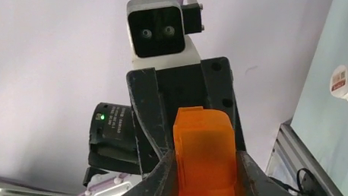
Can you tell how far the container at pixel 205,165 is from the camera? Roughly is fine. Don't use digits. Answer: thirteen centimetres
